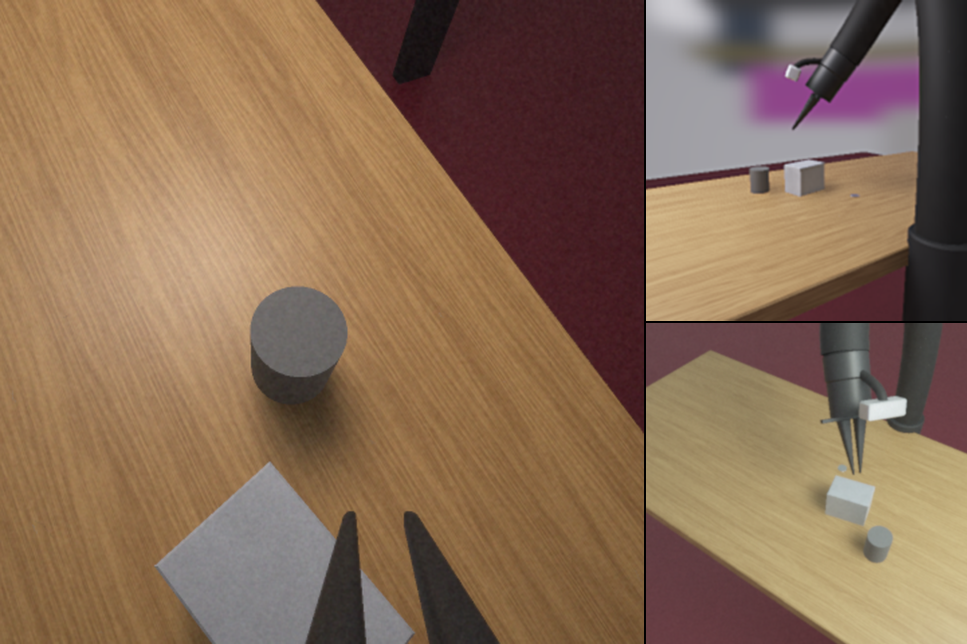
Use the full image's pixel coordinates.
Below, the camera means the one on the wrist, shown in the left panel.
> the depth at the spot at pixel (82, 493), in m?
0.218 metres
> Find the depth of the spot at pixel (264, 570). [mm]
160 millimetres
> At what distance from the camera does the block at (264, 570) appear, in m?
0.160 metres
